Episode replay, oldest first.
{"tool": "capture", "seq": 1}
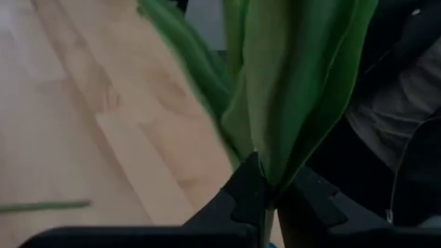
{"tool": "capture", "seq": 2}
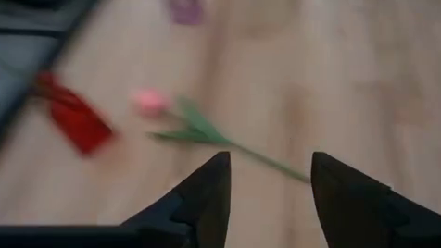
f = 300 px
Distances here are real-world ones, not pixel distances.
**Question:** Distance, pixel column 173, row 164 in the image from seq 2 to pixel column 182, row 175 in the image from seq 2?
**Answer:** I'd say 0.020 metres.

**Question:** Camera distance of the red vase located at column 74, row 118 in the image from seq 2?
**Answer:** Looks like 0.377 metres.

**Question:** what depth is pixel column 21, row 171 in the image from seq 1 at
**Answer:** It's about 0.322 metres away.

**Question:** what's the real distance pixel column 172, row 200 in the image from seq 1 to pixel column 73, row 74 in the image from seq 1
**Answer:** The distance is about 0.238 metres.

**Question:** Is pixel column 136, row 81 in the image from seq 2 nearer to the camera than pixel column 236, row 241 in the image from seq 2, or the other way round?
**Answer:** Pixel column 236, row 241 in the image from seq 2 is nearer the lens.

